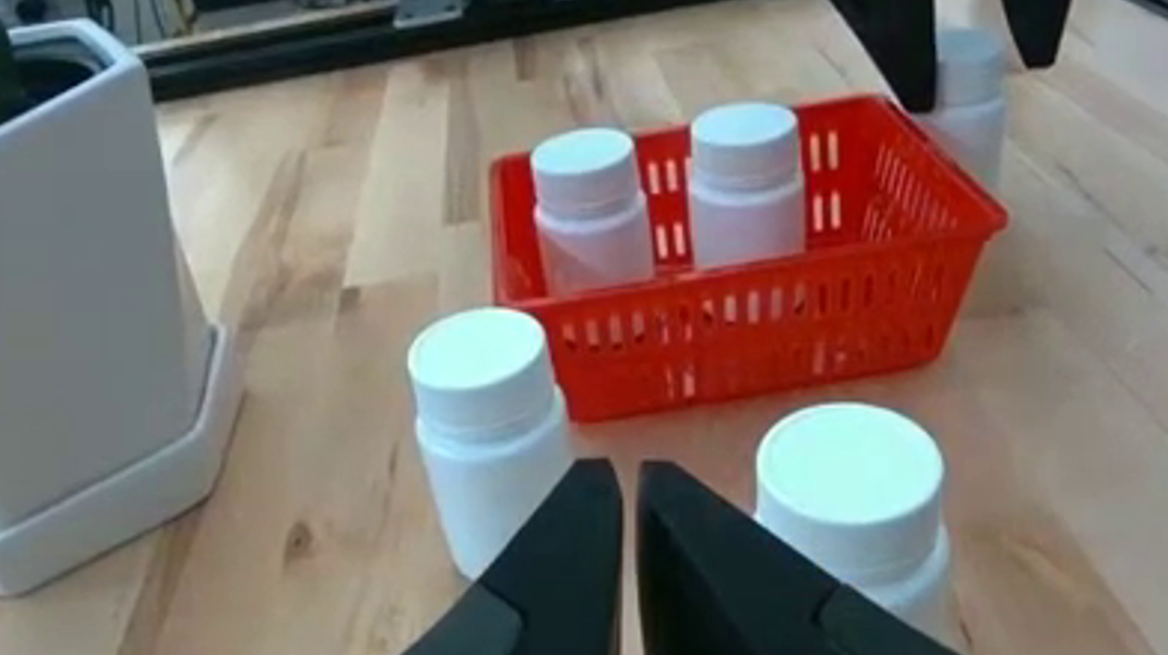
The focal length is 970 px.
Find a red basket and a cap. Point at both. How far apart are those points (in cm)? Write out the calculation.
Red basket: pixel (680, 340), depth ~ 31.2 cm
Cap: pixel (850, 468), depth ~ 19.9 cm
Offset across the image ~ 3.2 cm
Depth offset = 31.2 - 19.9 = 11.3 cm
Straight-line distance = sqrt(offset across the image**2 + depth offset**2) = sqrt(3.2**2 + 11.3**2) = 11.7 cm
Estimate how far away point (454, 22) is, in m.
0.713
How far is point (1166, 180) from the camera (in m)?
0.403
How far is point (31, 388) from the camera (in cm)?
29.0
